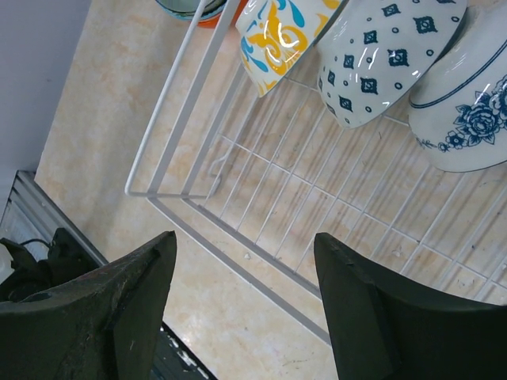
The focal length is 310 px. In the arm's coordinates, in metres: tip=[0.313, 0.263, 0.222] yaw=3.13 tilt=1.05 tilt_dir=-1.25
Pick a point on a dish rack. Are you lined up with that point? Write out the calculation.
Dish rack: at (279, 176)
Where the gripper would land if it went straight down: (343, 226)
Offset right in the image ≈ -0.074 m
Offset up in the image ≈ 0.058 m
Image right, in the arm's axes = (cos(yaw), sin(yaw)) = (cos(3.13), sin(3.13)) = (-1.000, 0.012)
Image up, in the arm's axes = (-sin(yaw), cos(yaw)) = (-0.012, -1.000)
Move = offset right × image right + offset up × image up = -0.074 × (-1.000, 0.012) + 0.058 × (-0.012, -1.000) = (0.073, -0.059) m
New position = tip + move = (0.313, 0.263) + (0.073, -0.059) = (0.386, 0.204) m
Distance to move = √(0.073² + (-0.059)²) = 0.094 m
Lined up (within 0.02 m)? 0.094 ≥ 0.02, so no
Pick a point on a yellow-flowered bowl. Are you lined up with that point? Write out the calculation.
Yellow-flowered bowl: at (279, 29)
Where the gripper would land if it went straight down: (343, 226)
Offset right in the image ≈ -0.012 m
Offset up in the image ≈ 0.145 m
Image right, in the arm's axes = (cos(yaw), sin(yaw)) = (cos(3.13), sin(3.13)) = (-1.000, 0.012)
Image up, in the arm's axes = (-sin(yaw), cos(yaw)) = (-0.012, -1.000)
Move = offset right × image right + offset up × image up = -0.012 × (-1.000, 0.012) + 0.145 × (-0.012, -1.000) = (0.010, -0.145) m
New position = tip + move = (0.313, 0.263) + (0.010, -0.145) = (0.323, 0.118) m
Distance to move = √(0.010² + (-0.145)²) = 0.145 m
Lined up (within 0.02 m)? 0.145 ≥ 0.02, so no
